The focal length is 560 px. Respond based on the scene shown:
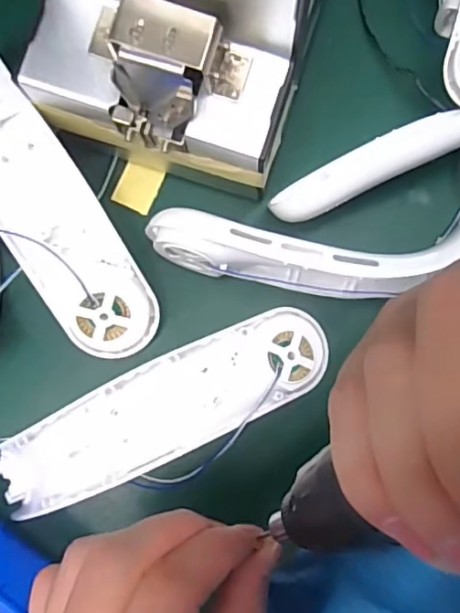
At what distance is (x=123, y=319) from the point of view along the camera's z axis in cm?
32.4

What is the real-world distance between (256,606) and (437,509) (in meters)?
0.123

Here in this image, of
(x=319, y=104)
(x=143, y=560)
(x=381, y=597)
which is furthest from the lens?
(x=319, y=104)

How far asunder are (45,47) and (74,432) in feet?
0.638

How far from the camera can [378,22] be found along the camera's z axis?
361 mm

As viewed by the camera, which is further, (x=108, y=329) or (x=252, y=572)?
(x=108, y=329)

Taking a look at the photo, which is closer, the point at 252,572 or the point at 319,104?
the point at 252,572

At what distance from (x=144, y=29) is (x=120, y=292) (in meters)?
0.135

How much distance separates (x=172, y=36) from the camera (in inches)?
10.05

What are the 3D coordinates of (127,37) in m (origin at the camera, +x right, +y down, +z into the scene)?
(-0.044, -0.119, 0.255)

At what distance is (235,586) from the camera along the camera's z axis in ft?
0.673

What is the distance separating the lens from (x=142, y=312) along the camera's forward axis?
326mm

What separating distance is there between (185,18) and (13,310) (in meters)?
0.194

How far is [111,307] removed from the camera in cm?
32.1

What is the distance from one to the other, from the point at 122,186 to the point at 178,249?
68mm

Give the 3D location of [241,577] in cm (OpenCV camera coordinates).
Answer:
(0.5, 9.9, 20.6)

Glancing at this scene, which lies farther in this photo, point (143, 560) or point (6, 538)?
point (6, 538)

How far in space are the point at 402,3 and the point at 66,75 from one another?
0.229m

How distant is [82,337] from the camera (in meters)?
0.325

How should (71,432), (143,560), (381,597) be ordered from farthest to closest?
(71,432)
(381,597)
(143,560)

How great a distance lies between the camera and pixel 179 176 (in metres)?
0.356

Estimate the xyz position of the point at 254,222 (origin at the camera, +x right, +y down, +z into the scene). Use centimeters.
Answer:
(1.6, -5.3, 34.8)

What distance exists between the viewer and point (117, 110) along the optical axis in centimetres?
28.0
